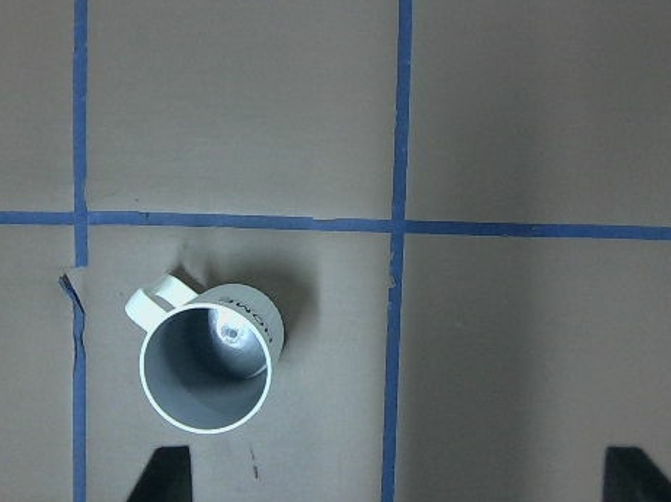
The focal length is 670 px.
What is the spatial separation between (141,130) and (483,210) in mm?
264

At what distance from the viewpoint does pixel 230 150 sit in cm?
50.6

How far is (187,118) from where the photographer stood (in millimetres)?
504

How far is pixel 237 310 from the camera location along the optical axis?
431 millimetres

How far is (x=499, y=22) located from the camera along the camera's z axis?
48.7 cm

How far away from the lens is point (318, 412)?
0.527 meters

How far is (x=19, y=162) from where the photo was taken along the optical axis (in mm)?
512

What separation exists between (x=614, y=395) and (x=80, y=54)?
1.569 ft

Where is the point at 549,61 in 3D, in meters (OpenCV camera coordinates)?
(0.157, -0.139, 0.489)

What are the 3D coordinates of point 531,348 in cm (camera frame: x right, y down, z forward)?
(14.9, 7.4, 51.5)

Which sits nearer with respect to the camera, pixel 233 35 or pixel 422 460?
pixel 233 35

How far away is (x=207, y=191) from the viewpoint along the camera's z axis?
1.674 ft

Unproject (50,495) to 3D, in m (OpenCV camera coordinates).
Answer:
(-0.225, 0.193, 0.542)

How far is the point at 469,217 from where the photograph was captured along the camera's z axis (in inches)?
19.88

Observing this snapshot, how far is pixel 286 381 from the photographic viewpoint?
0.525 m

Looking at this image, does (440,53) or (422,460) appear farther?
(422,460)

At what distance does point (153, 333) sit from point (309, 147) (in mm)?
177

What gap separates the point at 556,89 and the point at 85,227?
369mm

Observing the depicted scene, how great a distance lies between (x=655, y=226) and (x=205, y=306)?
0.333m

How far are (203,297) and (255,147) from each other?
0.396ft
